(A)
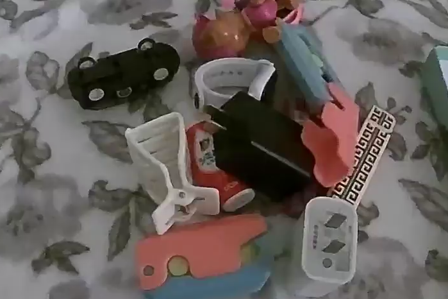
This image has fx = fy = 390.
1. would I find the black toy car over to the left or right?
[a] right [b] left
b
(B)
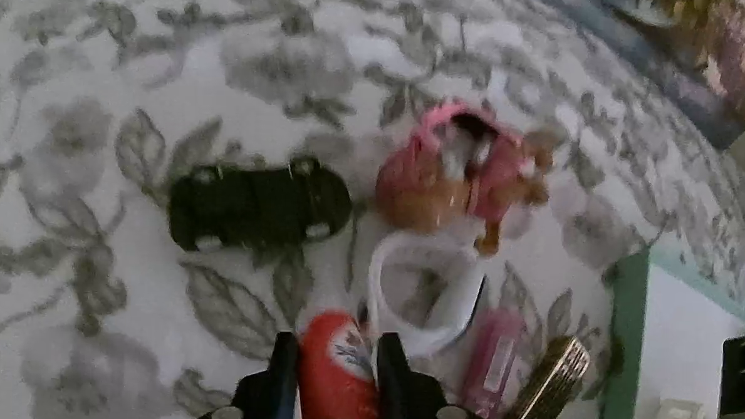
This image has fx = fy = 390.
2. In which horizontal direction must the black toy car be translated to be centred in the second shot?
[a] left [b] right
b
